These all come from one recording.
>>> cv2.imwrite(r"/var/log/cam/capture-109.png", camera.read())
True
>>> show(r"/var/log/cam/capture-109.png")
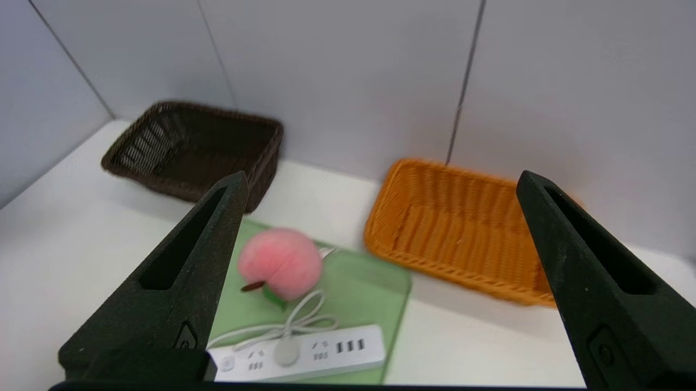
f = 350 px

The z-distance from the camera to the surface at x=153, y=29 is 23.4 in.
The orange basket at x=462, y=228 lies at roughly 23.5 in from the camera.
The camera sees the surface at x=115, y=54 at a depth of 26.8 in.
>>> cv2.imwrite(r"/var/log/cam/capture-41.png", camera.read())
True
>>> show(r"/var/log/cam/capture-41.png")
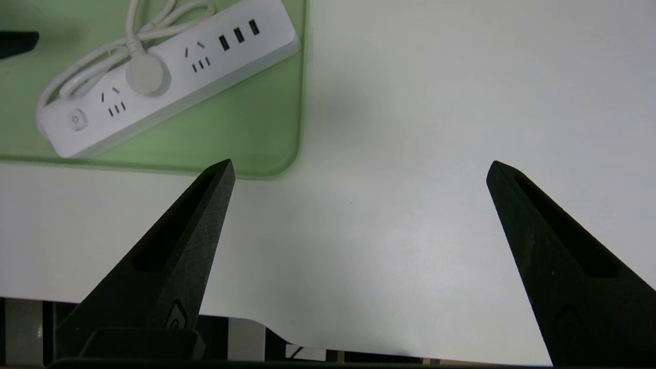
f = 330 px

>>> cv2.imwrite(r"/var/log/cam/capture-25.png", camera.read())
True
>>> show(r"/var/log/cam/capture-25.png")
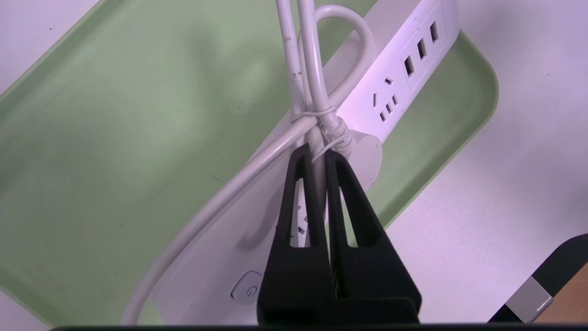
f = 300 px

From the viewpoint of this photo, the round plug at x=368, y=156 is 7.3 in away.
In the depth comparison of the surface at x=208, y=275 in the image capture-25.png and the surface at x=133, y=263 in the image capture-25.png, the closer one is the surface at x=208, y=275 in the image capture-25.png.
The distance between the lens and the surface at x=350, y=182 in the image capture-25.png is 5.7 in.
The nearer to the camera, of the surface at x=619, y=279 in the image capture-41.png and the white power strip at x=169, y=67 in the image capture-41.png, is the surface at x=619, y=279 in the image capture-41.png.
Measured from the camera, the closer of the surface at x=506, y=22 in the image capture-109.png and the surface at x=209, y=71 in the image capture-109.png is the surface at x=506, y=22 in the image capture-109.png.
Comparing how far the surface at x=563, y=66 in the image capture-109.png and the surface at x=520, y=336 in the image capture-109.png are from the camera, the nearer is the surface at x=563, y=66 in the image capture-109.png.
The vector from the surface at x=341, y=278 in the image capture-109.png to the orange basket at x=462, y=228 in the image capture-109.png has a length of 8.7 in.
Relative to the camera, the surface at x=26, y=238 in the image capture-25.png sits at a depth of 8.6 in.
